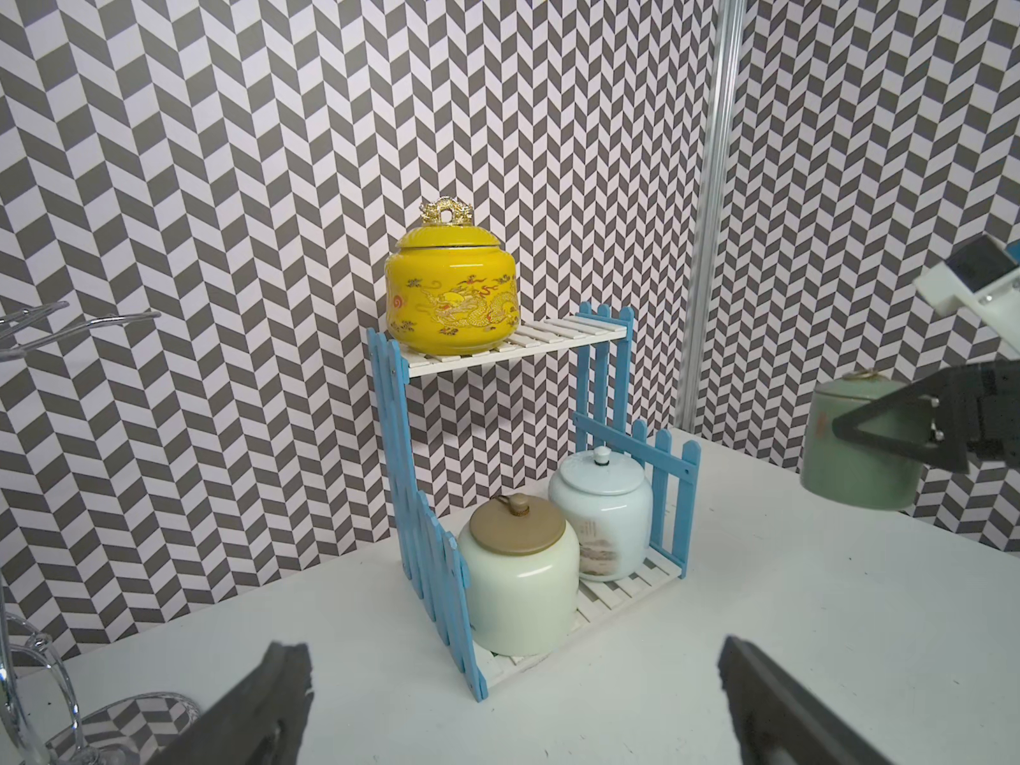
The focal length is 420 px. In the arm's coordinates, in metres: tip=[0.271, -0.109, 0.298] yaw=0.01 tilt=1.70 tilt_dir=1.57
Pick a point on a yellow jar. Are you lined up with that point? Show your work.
Yellow jar: at (450, 275)
Spot straight below the gripper: below the picture
Gap right in the picture ≈ -0.034 m
Gap up in the picture ≈ 0.314 m
Picture right, in the arm's axes = (cos(yaw), sin(yaw)) = (cos(0.01), sin(0.01)) = (1.000, 0.010)
Picture up, in the arm's axes = (-sin(yaw), cos(yaw)) = (-0.010, 1.000)
Move = gap right · picture right + gap up · picture up = -0.034 · (1.000, 0.010) + 0.314 · (-0.010, 1.000) = (-0.037, 0.314) m
Goal = tip + move = (0.271, -0.109) + (-0.037, 0.314) = (0.234, 0.205) m
Distance to move = √((-0.037)² + 0.314²) = 0.316 m
Lined up (within 0.02 m)? 0.316 ≥ 0.02, so no
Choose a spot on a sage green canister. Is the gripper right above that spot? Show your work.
Sage green canister: at (862, 476)
Spot straight below the gripper: below the picture
Gap right in the picture ≈ 0.289 m
Gap up in the picture ≈ 0.234 m
Picture right, in the arm's axes = (cos(yaw), sin(yaw)) = (cos(0.01), sin(0.01)) = (1.000, 0.010)
Picture up, in the arm's axes = (-sin(yaw), cos(yaw)) = (-0.010, 1.000)
Move = gap right · picture right + gap up · picture up = 0.289 · (1.000, 0.010) + 0.234 · (-0.010, 1.000) = (0.287, 0.237) m
Goal = tip + move = (0.271, -0.109) + (0.287, 0.237) = (0.558, 0.128) m
Distance to move = √(0.287² + 0.237²) = 0.372 m
Lined up (within 0.02 m)? 0.372 ≥ 0.02, so no
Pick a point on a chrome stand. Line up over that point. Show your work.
Chrome stand: at (182, 713)
Spot straight below the gripper: below the picture
Gap right in the picture ≈ -0.293 m
Gap up in the picture ≈ 0.200 m
Picture right, in the arm's axes = (cos(yaw), sin(yaw)) = (cos(0.01), sin(0.01)) = (1.000, 0.010)
Picture up, in the arm's axes = (-sin(yaw), cos(yaw)) = (-0.010, 1.000)
Move = gap right · picture right + gap up · picture up = -0.293 · (1.000, 0.010) + 0.200 · (-0.010, 1.000) = (-0.295, 0.197) m
Goal = tip + move = (0.271, -0.109) + (-0.295, 0.197) = (-0.024, 0.088) m
Distance to move = √((-0.295)² + 0.197²) = 0.355 m
Lined up to begin with (within 0.02 m)? 0.355 ≥ 0.02, so no
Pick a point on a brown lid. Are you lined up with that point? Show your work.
Brown lid: at (517, 524)
Spot straight below the gripper: below the picture
Gap right in the picture ≈ 0.015 m
Gap up in the picture ≈ 0.294 m
Picture right, in the arm's axes = (cos(yaw), sin(yaw)) = (cos(0.01), sin(0.01)) = (1.000, 0.010)
Picture up, in the arm's axes = (-sin(yaw), cos(yaw)) = (-0.010, 1.000)
Move = gap right · picture right + gap up · picture up = 0.015 · (1.000, 0.010) + 0.294 · (-0.010, 1.000) = (0.012, 0.294) m
Goal = tip + move = (0.271, -0.109) + (0.012, 0.294) = (0.283, 0.185) m
Distance to move = √(0.012² + 0.294²) = 0.294 m
Lined up (within 0.02 m)? 0.294 ≥ 0.02, so no
